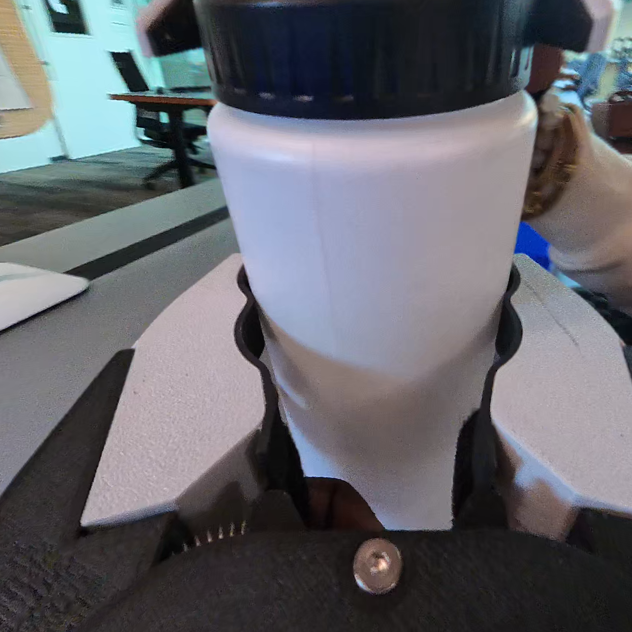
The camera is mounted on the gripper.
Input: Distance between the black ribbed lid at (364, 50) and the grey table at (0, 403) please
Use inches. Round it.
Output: 14 inches
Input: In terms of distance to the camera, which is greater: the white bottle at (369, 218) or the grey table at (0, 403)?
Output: The grey table
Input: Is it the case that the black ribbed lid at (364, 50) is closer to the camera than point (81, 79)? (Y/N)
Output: Y
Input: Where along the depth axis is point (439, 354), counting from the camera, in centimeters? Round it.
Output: 9 centimeters
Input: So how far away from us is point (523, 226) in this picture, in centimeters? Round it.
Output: 34 centimeters
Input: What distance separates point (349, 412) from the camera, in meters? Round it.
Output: 0.11 meters
